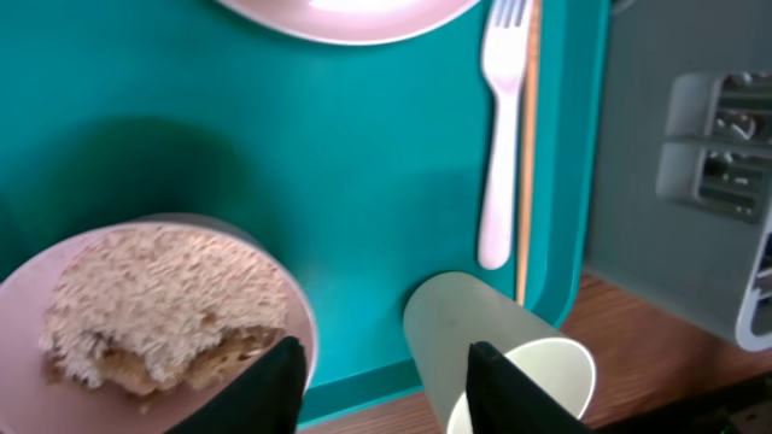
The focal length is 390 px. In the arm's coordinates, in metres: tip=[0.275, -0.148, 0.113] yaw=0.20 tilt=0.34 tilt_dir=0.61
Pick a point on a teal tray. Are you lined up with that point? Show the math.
Teal tray: pixel (243, 121)
Going straight down, the gripper lands at: (314, 213)
Offset right in the image ≈ -0.030 m
Offset up in the image ≈ 0.047 m
Image right, in the arm's axes = (cos(yaw), sin(yaw)) = (cos(0.20), sin(0.20)) = (0.980, 0.199)
Image up, in the arm's axes = (-sin(yaw), cos(yaw)) = (-0.199, 0.980)
Move = offset right * image right + offset up * image up = -0.030 * (0.980, 0.199) + 0.047 * (-0.199, 0.980) = (-0.039, 0.040) m
New position = tip + move = (0.275, -0.148) + (-0.039, 0.040) = (0.236, -0.108) m
Distance to move = sqrt((-0.039)^2 + 0.040^2) = 0.056 m
Lined up (within 0.02 m)? 0.056 >= 0.02, so no
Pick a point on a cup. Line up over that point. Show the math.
Cup: pixel (531, 363)
Going straight down, the gripper lands at: (314, 213)
Offset right in the image ≈ 0.094 m
Offset up in the image ≈ -0.066 m
Image right, in the arm's axes = (cos(yaw), sin(yaw)) = (cos(0.20), sin(0.20)) = (0.980, 0.199)
Image up, in the arm's axes = (-sin(yaw), cos(yaw)) = (-0.199, 0.980)
Move = offset right * image right + offset up * image up = 0.094 * (0.980, 0.199) + (-0.066) * (-0.199, 0.980) = (0.105, -0.046) m
New position = tip + move = (0.275, -0.148) + (0.105, -0.046) = (0.380, -0.194) m
Distance to move = sqrt(0.105^2 + (-0.046)^2) = 0.115 m
Already lined up (within 0.02 m)? 0.115 >= 0.02, so no
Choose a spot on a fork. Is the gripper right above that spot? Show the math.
Fork: pixel (497, 145)
Going straight down, the gripper lands at: (314, 213)
Offset right in the image ≈ 0.099 m
Offset up in the image ≈ 0.033 m
Image right, in the arm's axes = (cos(yaw), sin(yaw)) = (cos(0.20), sin(0.20)) = (0.980, 0.199)
Image up, in the arm's axes = (-sin(yaw), cos(yaw)) = (-0.199, 0.980)
Move = offset right * image right + offset up * image up = 0.099 * (0.980, 0.199) + 0.033 * (-0.199, 0.980) = (0.090, 0.052) m
New position = tip + move = (0.275, -0.148) + (0.090, 0.052) = (0.365, -0.096) m
Distance to move = sqrt(0.090^2 + 0.052^2) = 0.104 m
Lined up (within 0.02 m)? 0.104 >= 0.02, so no
